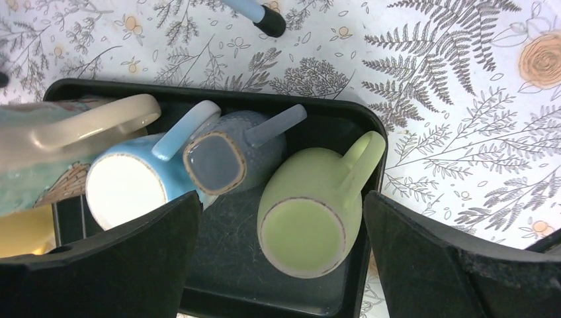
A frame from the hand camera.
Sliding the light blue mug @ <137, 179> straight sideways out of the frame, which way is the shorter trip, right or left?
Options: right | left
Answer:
left
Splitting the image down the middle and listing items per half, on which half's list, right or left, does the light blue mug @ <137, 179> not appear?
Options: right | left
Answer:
right
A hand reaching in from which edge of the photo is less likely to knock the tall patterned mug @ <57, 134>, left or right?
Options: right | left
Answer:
right
